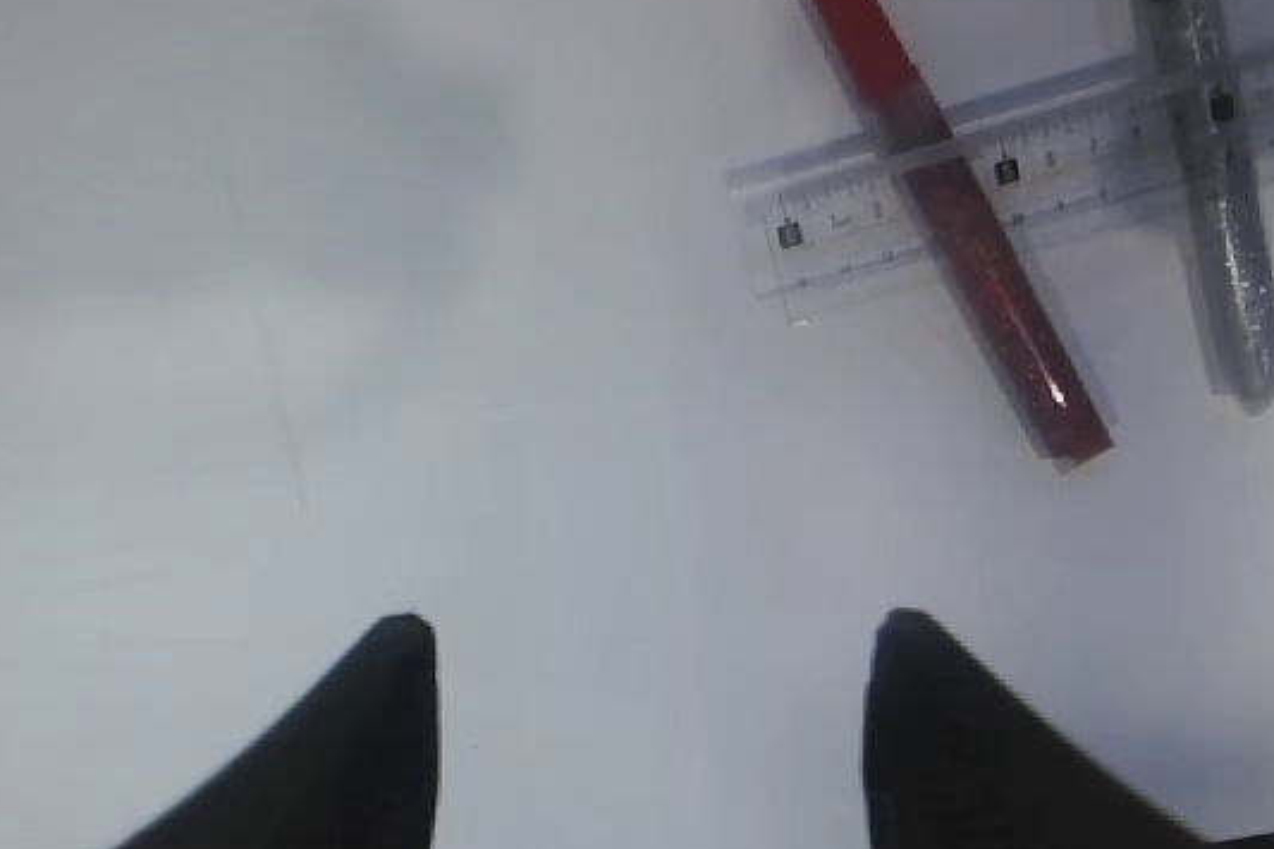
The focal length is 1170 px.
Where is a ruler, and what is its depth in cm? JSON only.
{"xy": [1069, 154], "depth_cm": 26.7}
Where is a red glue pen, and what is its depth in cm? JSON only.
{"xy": [1038, 369], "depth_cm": 26.4}
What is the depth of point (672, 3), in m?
0.26
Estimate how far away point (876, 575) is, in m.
0.28
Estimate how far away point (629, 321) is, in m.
0.27
